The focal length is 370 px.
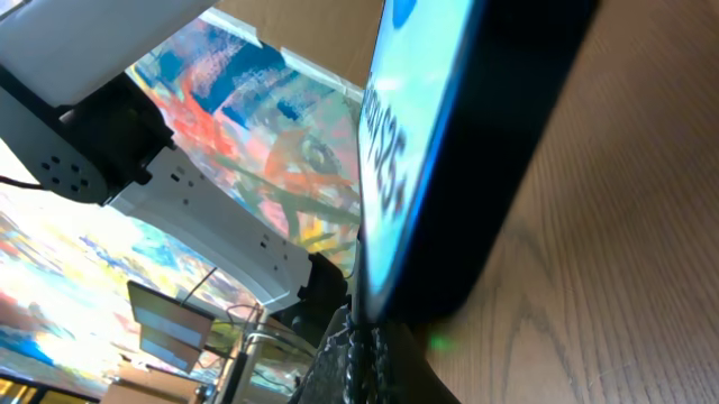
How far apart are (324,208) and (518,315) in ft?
3.10

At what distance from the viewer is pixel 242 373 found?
157.1 cm

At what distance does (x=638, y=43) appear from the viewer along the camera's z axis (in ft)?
1.05

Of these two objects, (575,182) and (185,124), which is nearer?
(575,182)

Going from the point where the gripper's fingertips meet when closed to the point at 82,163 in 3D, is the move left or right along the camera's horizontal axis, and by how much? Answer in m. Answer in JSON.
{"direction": "left", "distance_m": 0.191}

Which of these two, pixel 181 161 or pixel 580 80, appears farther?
pixel 580 80

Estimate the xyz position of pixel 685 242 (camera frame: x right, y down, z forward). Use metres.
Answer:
(0.199, 0.026, 0.218)

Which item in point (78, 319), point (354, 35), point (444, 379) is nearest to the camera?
point (444, 379)

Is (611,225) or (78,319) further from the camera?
(78,319)

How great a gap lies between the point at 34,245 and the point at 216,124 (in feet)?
5.57

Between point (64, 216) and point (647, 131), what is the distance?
2138 millimetres

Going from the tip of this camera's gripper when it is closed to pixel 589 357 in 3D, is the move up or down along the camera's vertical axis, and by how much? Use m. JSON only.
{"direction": "down", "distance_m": 0.070}

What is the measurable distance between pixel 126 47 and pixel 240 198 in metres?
1.09

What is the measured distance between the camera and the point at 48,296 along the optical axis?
2.46 meters

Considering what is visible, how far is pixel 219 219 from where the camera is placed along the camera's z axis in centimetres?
33.7

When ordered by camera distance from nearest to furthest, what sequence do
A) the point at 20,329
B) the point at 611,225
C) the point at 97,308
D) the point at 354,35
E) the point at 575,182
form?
the point at 611,225 < the point at 575,182 < the point at 354,35 < the point at 97,308 < the point at 20,329

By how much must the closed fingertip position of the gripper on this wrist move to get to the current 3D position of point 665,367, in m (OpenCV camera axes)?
(0.172, 0.058, 0.106)

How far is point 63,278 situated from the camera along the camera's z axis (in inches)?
86.76

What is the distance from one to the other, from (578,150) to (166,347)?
2.33 metres

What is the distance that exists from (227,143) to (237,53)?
1.011 ft

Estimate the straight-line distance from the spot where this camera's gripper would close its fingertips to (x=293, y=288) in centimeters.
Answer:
29.9

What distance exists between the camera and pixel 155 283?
2.01 metres

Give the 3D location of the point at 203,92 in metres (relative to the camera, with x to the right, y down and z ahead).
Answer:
(-0.411, -0.291, 0.982)

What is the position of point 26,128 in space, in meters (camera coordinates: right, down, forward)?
(-0.215, -0.047, 0.235)

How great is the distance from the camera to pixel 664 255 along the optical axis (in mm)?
226

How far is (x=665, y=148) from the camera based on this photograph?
0.837 ft

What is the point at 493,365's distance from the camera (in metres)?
0.31
